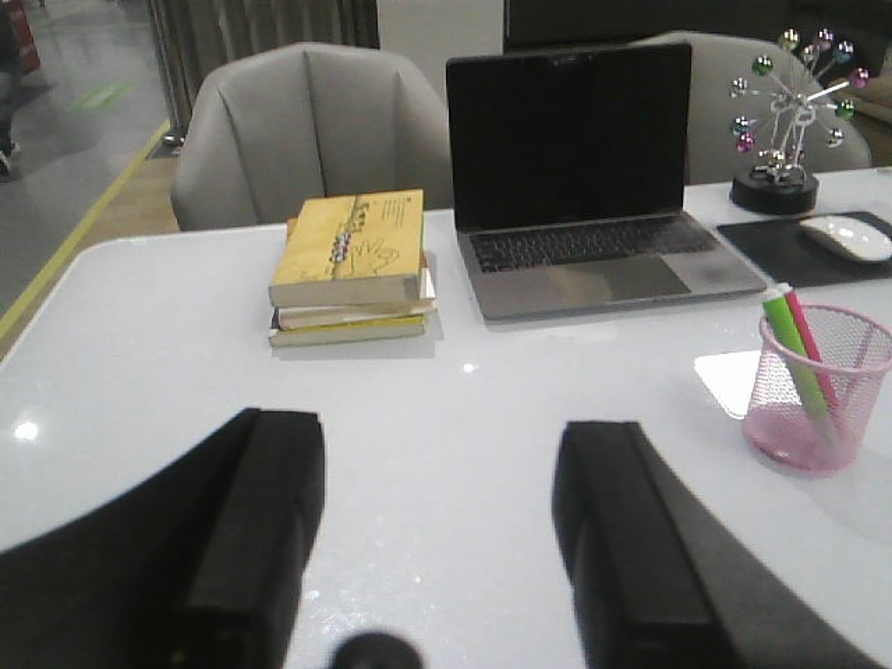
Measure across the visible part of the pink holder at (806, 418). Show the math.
Physical span ≈ 12.2 cm
Edges: (804, 469), (832, 307)
Span in the image = √((832 − 804)² + (469 − 307)²) = 164 px
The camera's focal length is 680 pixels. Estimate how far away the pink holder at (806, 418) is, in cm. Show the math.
Depth = focal length × physical span / span in the image = 680 × 12.2 / 164 = 50.6 cm
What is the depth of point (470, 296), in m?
0.75
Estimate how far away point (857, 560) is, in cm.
44.0
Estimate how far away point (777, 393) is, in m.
0.49
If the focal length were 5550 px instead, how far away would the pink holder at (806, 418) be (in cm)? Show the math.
Depth = focal length × physical span / span in the image = 5550 × 12.2 / 164 = 412.9 cm
